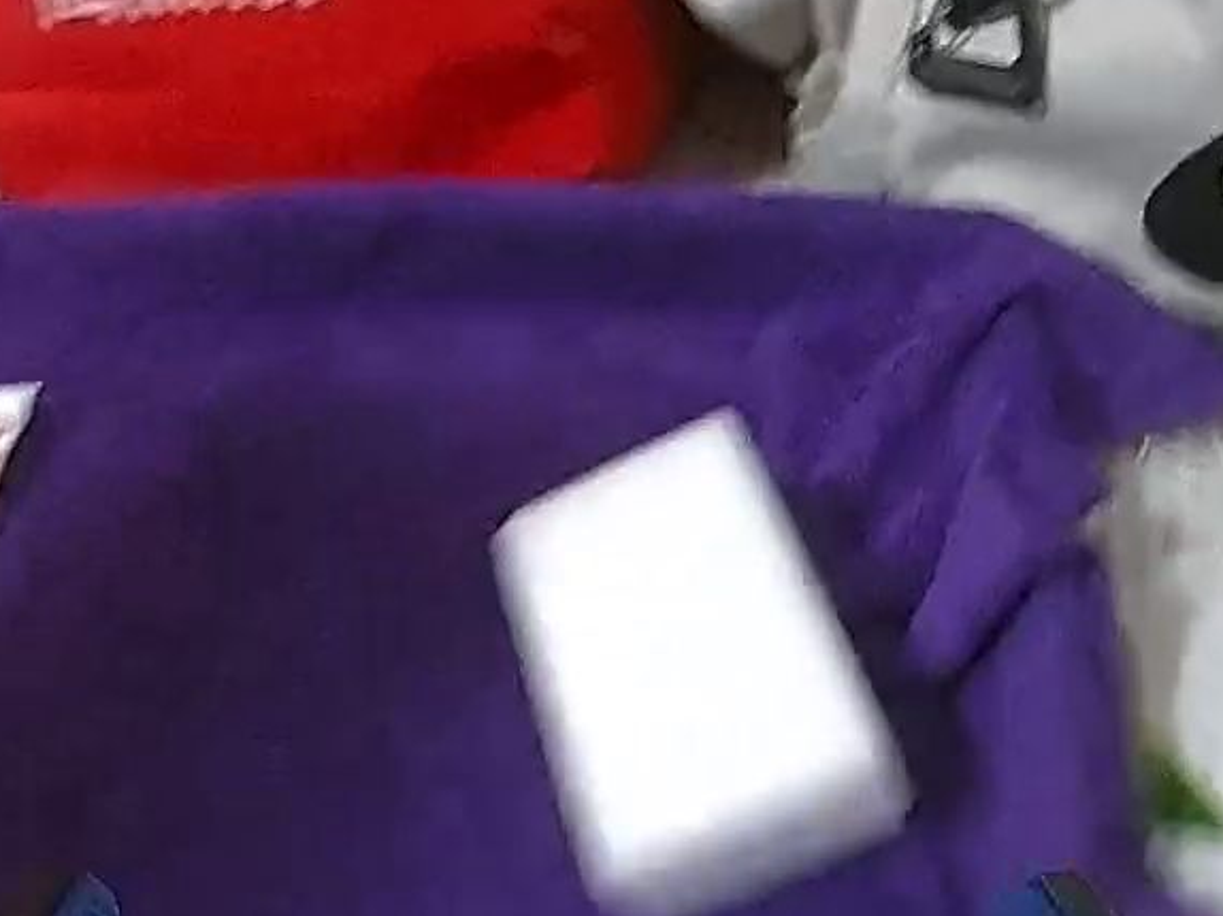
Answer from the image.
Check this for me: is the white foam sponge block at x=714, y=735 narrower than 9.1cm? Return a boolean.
True
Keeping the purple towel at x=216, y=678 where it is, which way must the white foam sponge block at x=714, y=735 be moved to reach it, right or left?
left
